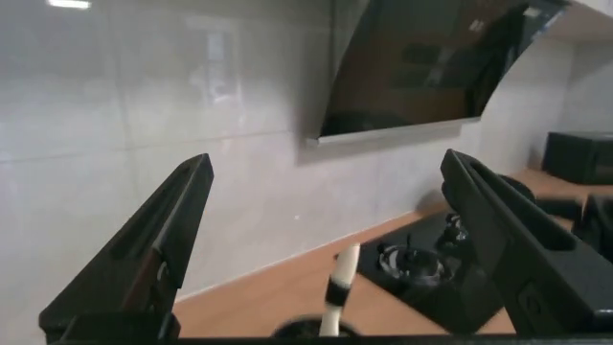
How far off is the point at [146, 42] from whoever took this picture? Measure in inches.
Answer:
25.1
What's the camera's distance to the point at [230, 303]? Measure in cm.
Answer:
77.9
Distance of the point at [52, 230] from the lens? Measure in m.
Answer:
0.619
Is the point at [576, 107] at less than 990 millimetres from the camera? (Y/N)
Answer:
N
